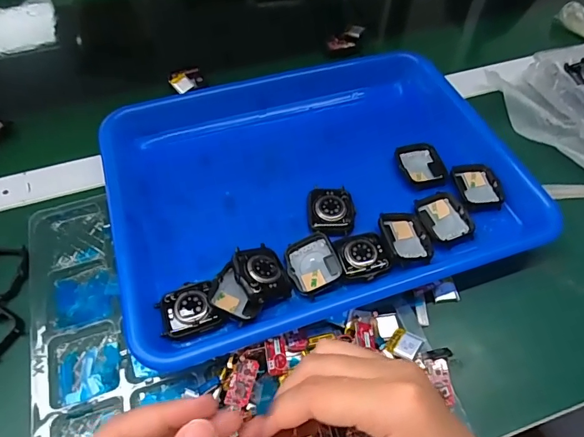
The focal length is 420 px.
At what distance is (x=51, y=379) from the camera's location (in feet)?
0.93

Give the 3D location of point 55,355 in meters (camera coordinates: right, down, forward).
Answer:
(-0.164, 0.095, 0.292)

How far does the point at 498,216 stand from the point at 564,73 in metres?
0.17

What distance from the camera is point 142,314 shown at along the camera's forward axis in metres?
0.28

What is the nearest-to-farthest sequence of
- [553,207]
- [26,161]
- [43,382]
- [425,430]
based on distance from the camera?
[425,430], [43,382], [553,207], [26,161]

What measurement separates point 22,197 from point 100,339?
0.16 m

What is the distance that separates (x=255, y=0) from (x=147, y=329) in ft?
2.46

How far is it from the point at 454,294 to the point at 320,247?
0.358ft

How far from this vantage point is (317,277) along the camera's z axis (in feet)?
1.02

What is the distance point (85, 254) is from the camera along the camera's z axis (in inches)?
13.31

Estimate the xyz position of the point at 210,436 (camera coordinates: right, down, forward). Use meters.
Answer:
(-0.034, 0.090, 0.173)

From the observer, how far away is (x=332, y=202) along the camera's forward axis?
33.8 cm

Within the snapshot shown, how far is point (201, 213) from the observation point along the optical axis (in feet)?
1.15

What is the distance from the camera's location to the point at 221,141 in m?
0.39

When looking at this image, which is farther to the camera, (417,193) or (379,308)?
(417,193)

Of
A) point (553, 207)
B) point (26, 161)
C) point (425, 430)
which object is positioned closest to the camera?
point (425, 430)

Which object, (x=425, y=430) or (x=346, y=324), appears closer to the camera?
(x=425, y=430)

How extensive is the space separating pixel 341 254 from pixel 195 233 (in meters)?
0.12

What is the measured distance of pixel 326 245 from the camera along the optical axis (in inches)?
12.53

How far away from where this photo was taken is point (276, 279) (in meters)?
0.29

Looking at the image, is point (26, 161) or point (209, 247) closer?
point (209, 247)

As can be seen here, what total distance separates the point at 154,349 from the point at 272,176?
178 millimetres

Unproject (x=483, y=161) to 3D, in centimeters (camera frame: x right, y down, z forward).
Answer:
(16.8, -5.0, 37.0)
